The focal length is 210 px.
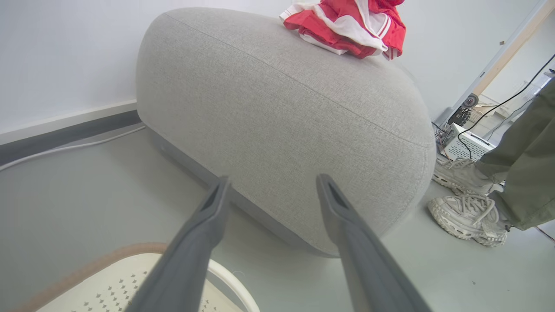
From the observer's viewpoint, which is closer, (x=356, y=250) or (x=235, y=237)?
(x=356, y=250)

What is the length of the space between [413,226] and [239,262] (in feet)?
1.933

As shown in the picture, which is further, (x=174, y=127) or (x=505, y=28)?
(x=505, y=28)

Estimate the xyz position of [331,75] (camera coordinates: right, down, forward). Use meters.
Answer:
(0.075, -0.130, 0.300)

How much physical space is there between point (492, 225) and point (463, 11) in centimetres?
118.5

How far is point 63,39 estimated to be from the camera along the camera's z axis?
0.369 metres

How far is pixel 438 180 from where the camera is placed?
3.131 feet

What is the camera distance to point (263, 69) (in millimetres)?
295

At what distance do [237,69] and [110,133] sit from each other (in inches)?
17.92

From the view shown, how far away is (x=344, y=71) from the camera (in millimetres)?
316

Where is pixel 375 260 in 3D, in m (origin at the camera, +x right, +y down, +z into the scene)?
(0.030, 0.030, 0.065)

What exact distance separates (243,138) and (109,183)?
33.6 centimetres

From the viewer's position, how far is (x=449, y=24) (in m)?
1.151

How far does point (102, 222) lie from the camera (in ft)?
1.220

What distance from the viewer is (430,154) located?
28.4 centimetres

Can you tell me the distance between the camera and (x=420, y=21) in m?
1.210

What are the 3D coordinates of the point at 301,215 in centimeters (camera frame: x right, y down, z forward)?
(3.6, 8.0, 33.5)

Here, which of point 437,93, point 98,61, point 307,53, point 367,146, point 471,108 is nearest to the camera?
point 367,146

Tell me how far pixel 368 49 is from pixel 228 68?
247 millimetres

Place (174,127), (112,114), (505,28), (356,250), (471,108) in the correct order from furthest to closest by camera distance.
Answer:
(471,108) → (505,28) → (112,114) → (174,127) → (356,250)

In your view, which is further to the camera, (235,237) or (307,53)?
(235,237)

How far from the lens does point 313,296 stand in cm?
41.4

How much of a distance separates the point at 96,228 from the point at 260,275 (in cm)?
31.2
